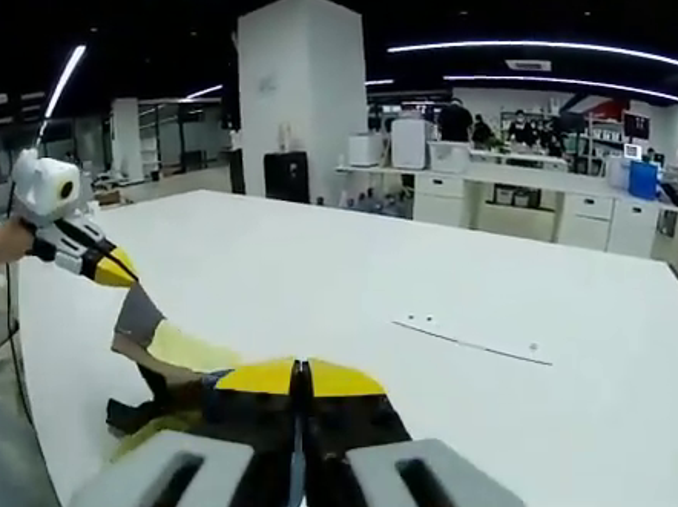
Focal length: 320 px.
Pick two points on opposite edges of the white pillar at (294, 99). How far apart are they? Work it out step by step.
Real size ≈ 137.1 cm
Edges: (240, 101), (366, 97)
Apparent size = √((366 − 240)² + (101 − 97)²) = 126 px
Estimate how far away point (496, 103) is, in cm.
521.2
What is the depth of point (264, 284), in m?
0.708
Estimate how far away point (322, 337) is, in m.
0.504
